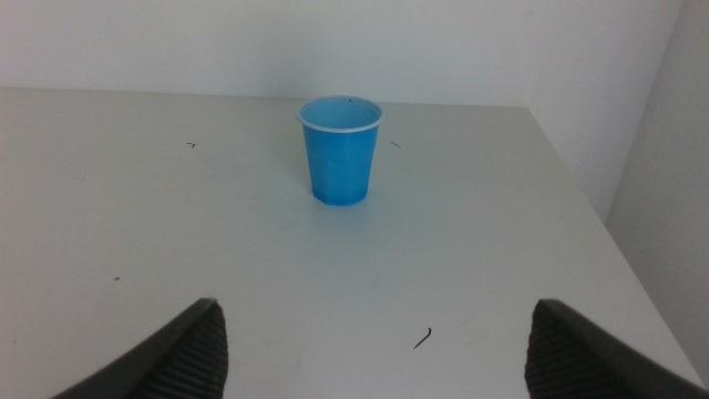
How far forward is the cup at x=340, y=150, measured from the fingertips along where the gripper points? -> Estimated 28.0 cm.
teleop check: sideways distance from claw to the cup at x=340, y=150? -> 1.9 cm to the left, approximately.
